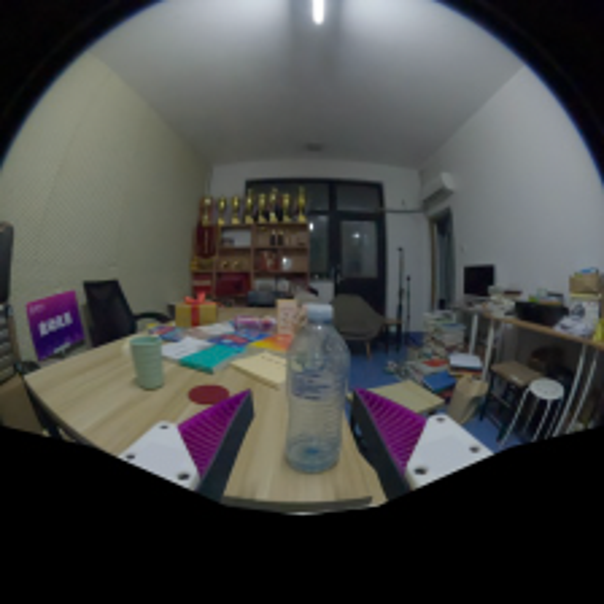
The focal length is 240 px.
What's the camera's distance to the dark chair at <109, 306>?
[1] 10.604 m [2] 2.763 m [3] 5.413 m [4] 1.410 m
4
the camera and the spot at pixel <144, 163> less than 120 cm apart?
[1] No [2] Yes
1
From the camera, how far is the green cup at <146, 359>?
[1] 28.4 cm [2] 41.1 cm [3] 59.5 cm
2
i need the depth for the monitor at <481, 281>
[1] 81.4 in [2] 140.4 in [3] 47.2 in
1
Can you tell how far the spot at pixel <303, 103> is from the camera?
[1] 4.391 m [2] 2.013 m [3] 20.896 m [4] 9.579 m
2
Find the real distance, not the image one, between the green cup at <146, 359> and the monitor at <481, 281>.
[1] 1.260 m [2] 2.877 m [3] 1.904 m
2
